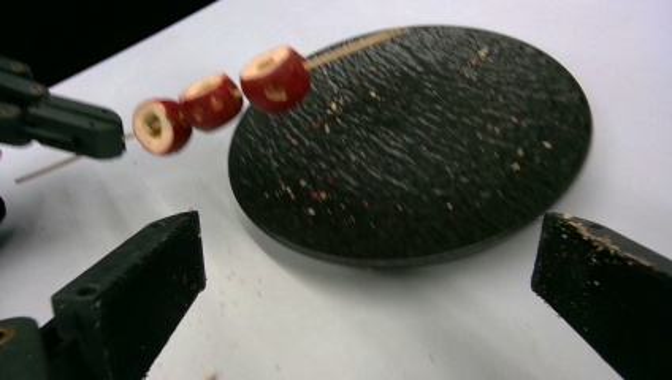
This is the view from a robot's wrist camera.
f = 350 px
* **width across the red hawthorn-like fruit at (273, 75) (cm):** 3
